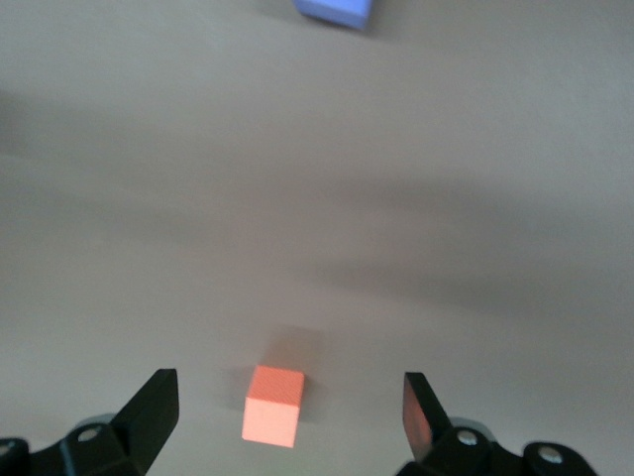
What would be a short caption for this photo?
Gripper above two colored blocks
How far does the spot at (207, 162) lie from the point of view of this shot in centimetres?
39.3 centimeters
Farther one, the orange block at (273, 418) or the spot at (523, 91)?
the orange block at (273, 418)
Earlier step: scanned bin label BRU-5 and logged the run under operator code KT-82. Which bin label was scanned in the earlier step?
BRU-5
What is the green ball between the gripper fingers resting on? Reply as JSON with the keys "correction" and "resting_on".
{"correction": "It is an orange block, not a green ball", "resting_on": "a plain grey surface"}
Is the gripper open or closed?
Open
